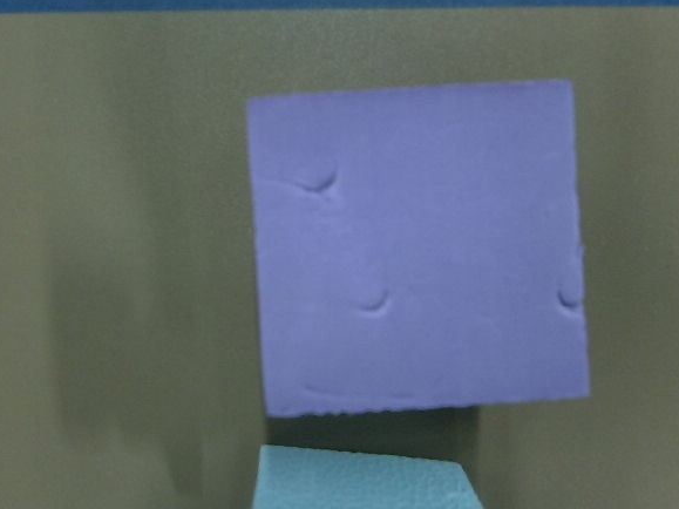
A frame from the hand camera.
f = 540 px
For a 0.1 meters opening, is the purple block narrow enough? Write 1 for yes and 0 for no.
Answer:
1
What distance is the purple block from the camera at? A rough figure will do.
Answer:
0.10 meters
